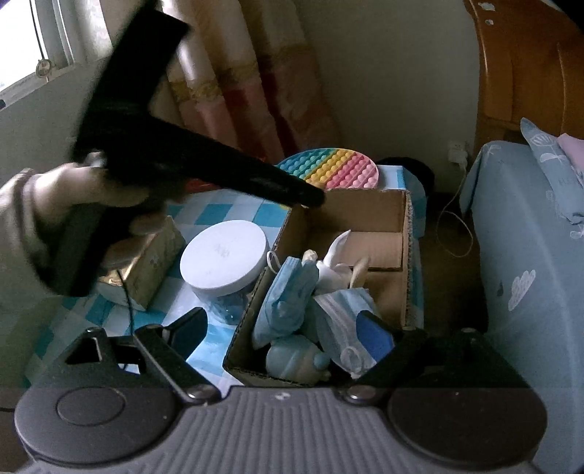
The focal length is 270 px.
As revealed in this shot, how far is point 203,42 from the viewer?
440mm

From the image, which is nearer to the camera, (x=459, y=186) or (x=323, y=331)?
(x=323, y=331)

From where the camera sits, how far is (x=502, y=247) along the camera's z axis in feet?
1.84

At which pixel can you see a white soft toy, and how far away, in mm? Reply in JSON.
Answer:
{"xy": [334, 266], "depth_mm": 268}

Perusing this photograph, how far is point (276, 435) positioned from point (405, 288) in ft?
0.60

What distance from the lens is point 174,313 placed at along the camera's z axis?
1.032ft

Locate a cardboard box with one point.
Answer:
(400, 233)

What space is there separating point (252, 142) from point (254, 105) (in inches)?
3.97

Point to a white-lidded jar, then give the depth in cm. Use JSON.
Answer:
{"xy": [225, 255], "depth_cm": 26.6}

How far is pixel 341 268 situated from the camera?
27.0 centimetres

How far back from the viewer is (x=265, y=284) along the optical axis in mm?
244

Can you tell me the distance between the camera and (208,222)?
1.426ft

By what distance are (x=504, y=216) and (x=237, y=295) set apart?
0.72m

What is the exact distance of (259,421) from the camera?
48 mm

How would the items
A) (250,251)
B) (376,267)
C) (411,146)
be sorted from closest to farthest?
(250,251) → (376,267) → (411,146)

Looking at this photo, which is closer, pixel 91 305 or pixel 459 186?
pixel 91 305

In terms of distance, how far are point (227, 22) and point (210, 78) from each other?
0.505 ft

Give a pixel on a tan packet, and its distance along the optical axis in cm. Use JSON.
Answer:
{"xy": [146, 266], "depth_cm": 32.4}

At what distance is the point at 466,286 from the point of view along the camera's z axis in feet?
2.53

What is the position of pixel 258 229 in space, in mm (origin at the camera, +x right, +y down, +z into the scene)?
(-27, -21, 281)

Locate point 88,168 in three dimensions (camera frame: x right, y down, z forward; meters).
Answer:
(-0.104, -0.043, 0.113)
